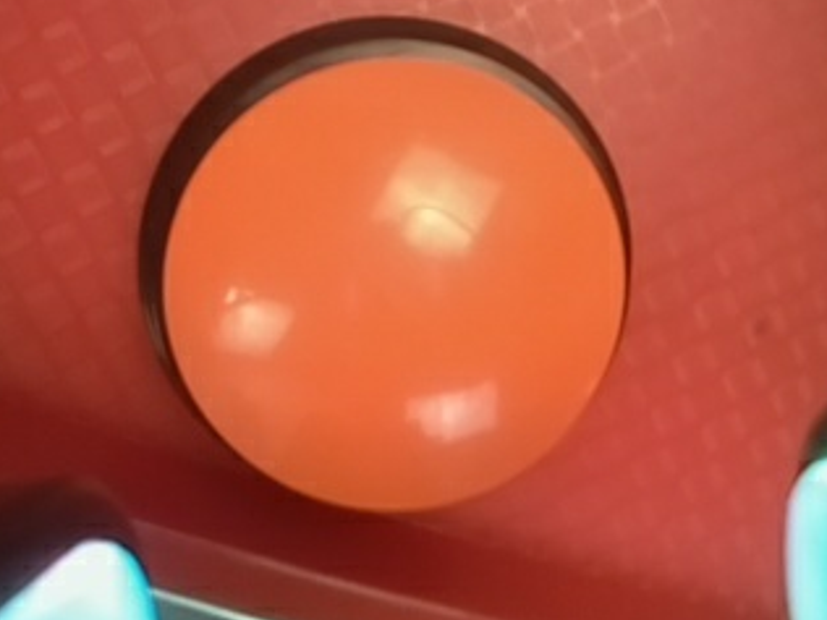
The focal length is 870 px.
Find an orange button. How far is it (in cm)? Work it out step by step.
Location: (383, 289)
Edges: (386, 24), (386, 508)
Apparent span = 508 − 24 = 484 px
Physical span ≈ 7.7 cm
Depth = focal length × physical span ÷ apparent span = 870 × 7.7 ÷ 484 = 13.8 cm
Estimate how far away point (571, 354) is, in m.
0.137
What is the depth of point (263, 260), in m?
0.129
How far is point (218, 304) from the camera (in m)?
0.129
